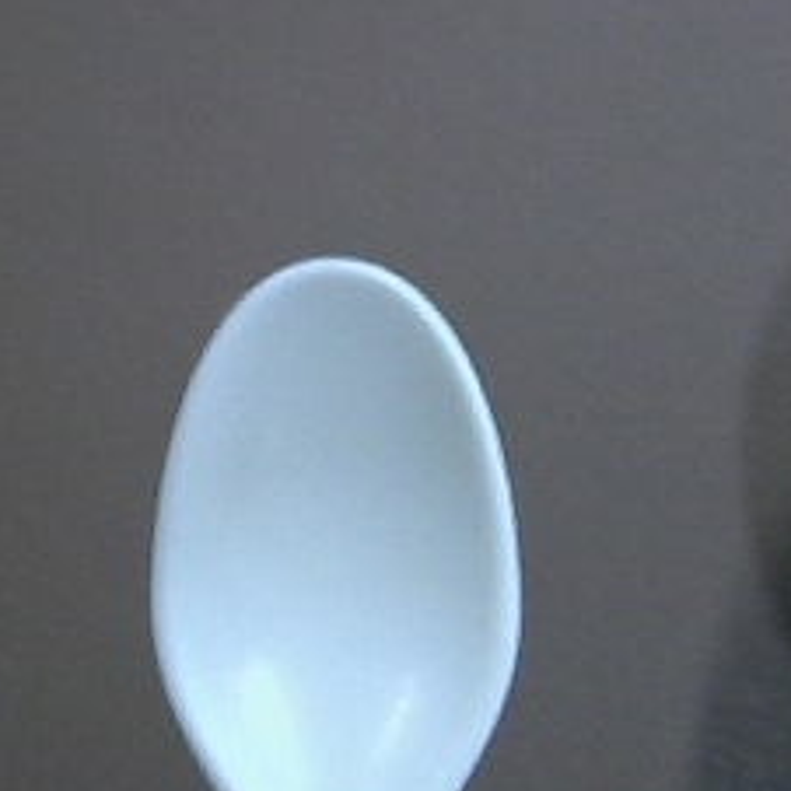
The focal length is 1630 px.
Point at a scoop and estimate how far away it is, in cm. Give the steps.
Location: (337, 558)
Edge pixels: (159, 644), (516, 644)
Size in the image = 516 - 159 = 357 px
True size ≈ 3.3 cm
Depth = focal length · true size / size in the image = 1630 · 3.3 / 357 = 15.1 cm
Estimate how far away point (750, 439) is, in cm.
31.0
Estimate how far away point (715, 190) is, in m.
0.309
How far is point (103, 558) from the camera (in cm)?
30.5
